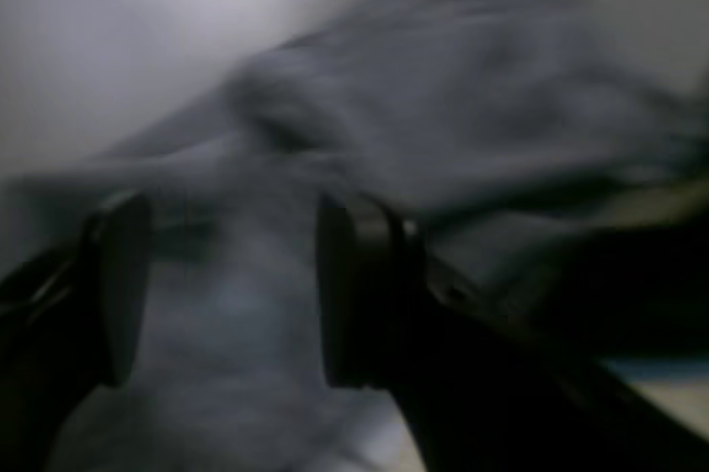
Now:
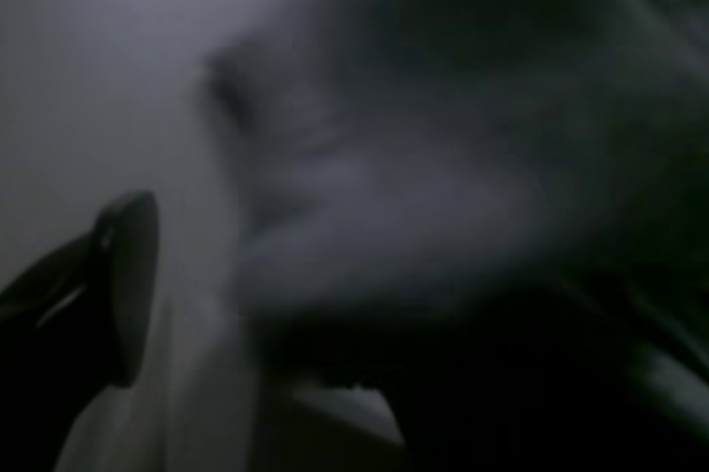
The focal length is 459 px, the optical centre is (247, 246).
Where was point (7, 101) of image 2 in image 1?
out of view
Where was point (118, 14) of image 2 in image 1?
out of view
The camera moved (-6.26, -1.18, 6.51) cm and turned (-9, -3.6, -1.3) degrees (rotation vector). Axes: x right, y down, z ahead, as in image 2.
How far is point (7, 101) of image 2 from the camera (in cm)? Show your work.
Same point in image 1: out of view, so can't triangulate
Depth ~ 13.6 cm
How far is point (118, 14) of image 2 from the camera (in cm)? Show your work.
Same point in image 1: out of view, so can't triangulate
Depth ~ 14.1 cm
